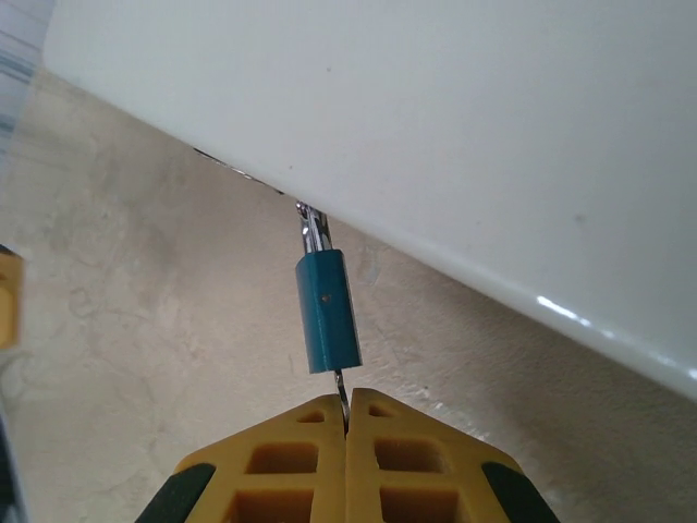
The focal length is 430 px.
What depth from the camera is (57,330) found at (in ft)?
1.026

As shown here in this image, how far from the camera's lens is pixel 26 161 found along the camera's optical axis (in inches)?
17.68

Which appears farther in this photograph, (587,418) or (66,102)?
(66,102)

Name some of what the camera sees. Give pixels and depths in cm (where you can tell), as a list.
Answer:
- padlock [329, 311]: 8.5 cm
- white box [457, 131]

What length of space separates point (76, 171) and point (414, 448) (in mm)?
372

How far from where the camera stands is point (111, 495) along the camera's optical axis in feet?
0.742

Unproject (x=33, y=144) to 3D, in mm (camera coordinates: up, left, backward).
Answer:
(119, 326, -443)

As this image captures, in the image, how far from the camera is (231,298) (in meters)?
0.192

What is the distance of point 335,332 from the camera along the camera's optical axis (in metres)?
0.084

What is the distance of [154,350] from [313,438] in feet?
0.594

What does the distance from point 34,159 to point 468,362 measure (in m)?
0.488

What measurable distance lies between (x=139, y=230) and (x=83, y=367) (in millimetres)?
100

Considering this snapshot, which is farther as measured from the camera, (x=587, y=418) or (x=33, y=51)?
(x=33, y=51)

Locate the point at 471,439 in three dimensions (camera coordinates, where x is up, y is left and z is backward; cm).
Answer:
(-3.0, -2.1, -7.2)

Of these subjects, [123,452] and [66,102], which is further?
[66,102]

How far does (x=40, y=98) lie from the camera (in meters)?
0.455

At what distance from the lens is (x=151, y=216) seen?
253 millimetres

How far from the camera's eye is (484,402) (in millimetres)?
116
